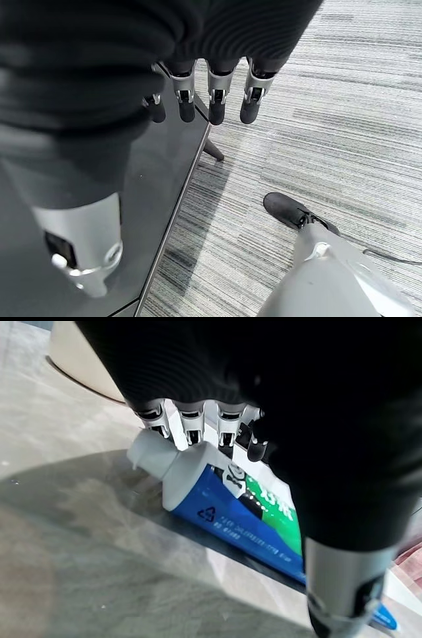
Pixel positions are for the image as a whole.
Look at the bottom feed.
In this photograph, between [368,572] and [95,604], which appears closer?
[368,572]

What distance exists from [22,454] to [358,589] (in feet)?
0.558

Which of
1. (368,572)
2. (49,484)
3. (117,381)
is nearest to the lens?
(368,572)

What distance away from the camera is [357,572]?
2.37 inches

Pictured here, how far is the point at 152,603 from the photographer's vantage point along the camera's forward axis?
0.100 meters

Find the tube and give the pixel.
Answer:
(232, 513)

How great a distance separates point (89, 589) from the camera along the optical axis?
0.290 ft

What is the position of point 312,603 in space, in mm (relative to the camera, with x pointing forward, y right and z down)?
(88, 41, 47)

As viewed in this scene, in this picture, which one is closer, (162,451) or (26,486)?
(26,486)

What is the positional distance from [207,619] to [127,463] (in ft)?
0.412

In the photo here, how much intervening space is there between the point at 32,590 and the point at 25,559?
0.014 m

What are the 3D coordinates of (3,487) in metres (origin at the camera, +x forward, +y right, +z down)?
(0.097, -0.100, -0.002)

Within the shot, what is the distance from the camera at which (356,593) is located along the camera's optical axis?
67 millimetres

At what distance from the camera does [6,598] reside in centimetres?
7.0

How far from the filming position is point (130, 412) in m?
0.233

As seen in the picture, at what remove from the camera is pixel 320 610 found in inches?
3.28

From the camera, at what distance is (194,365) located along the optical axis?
6.6 centimetres

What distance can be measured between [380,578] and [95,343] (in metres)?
0.120
